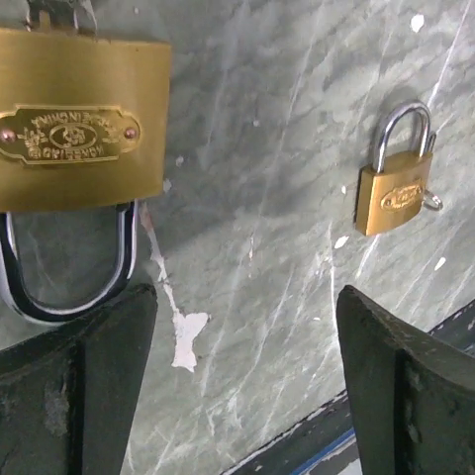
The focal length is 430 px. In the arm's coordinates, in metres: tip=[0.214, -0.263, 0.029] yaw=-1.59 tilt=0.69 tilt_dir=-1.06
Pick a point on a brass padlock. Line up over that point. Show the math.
Brass padlock: pixel (393, 193)
Spot straight below the gripper: (214, 263)
Offset right in the picture ≈ 0.081 m
Offset up in the picture ≈ 0.014 m
Picture right, in the arm's axes = (cos(yaw), sin(yaw)) = (cos(-1.59), sin(-1.59)) = (-0.019, -1.000)
Picture up, in the arm's axes = (-sin(yaw), cos(yaw)) = (1.000, -0.019)
Move = offset right × picture right + offset up × picture up = 0.081 × (-0.019, -1.000) + 0.014 × (1.000, -0.019) = (0.012, -0.081) m
New position = tip + move = (0.214, -0.263) + (0.012, -0.081) = (0.226, -0.344) m
Length of the move = √(0.012² + (-0.081)²) = 0.082 m
Lined up to begin with (within 0.02 m)? 0.082 ≥ 0.02, so no
